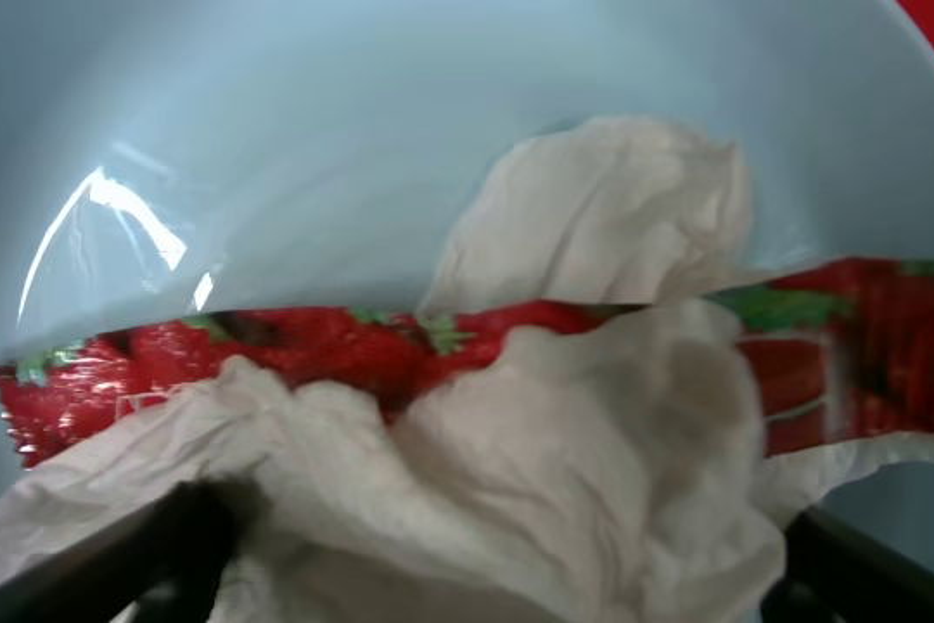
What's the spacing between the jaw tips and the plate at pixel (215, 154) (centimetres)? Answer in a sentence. The plate at pixel (215, 154) lies roughly 7.5 cm from the fingertips.
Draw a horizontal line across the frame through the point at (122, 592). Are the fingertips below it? No.
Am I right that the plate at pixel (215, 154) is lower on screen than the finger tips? No.
